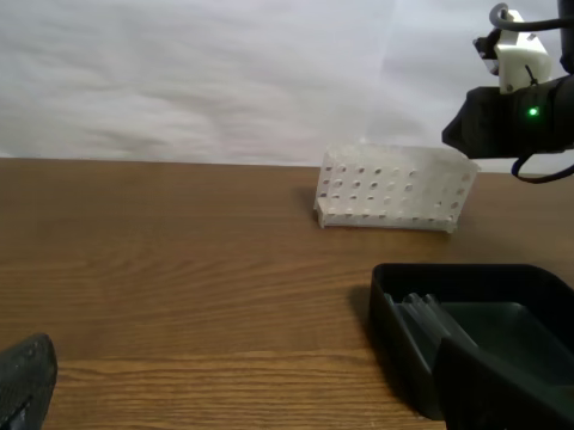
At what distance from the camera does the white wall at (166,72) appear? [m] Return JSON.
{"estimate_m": 0.538}
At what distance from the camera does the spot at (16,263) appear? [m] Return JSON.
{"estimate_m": 0.354}
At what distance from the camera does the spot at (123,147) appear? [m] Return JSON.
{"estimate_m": 0.580}
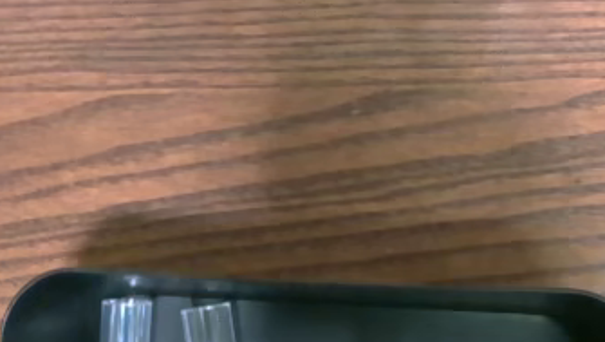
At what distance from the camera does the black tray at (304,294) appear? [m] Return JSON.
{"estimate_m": 0.197}
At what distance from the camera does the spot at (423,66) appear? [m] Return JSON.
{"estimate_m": 0.214}
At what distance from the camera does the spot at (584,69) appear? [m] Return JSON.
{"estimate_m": 0.204}
